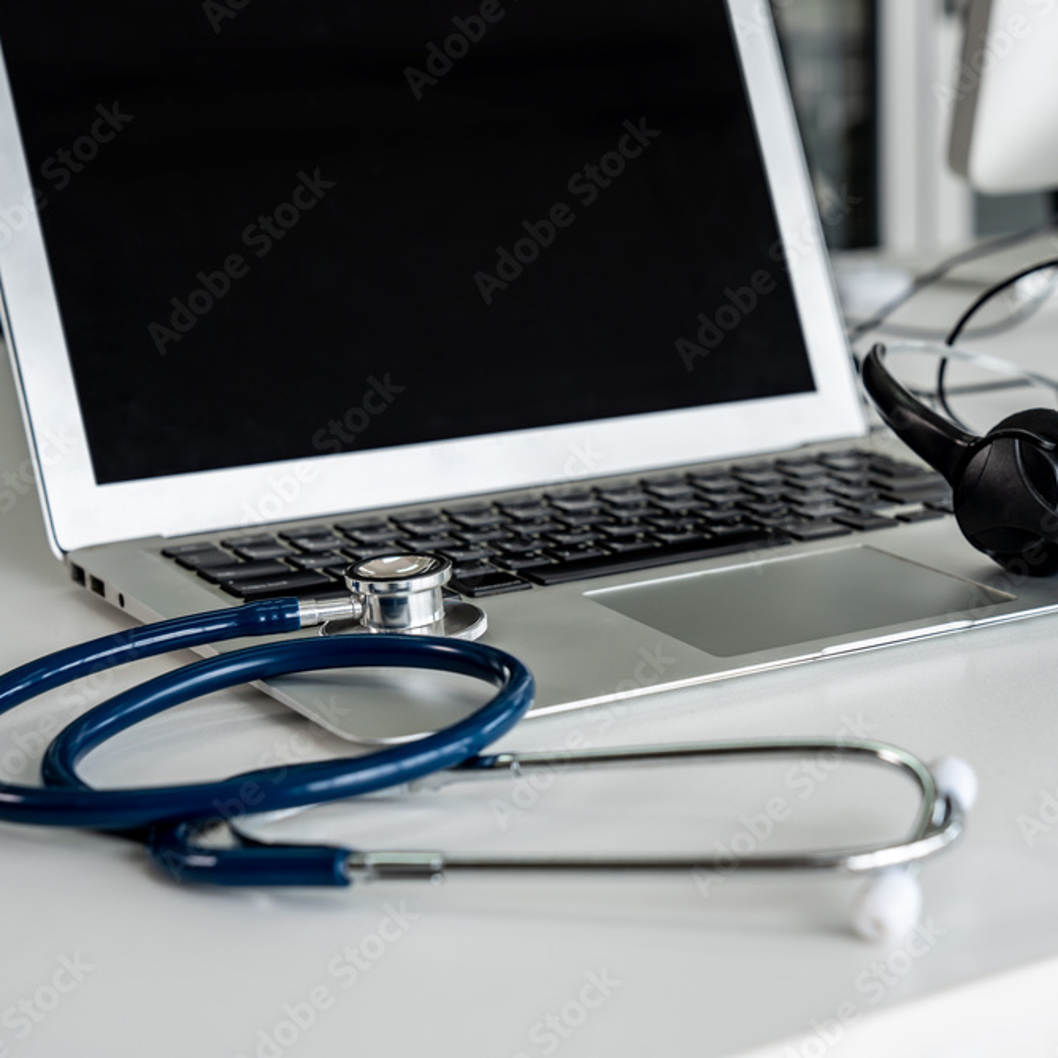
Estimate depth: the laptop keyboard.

31 inches.

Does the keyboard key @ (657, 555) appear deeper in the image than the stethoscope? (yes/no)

Yes.

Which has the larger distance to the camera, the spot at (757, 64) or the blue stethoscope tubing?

The spot at (757, 64).

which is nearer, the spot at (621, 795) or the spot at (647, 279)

The spot at (621, 795).

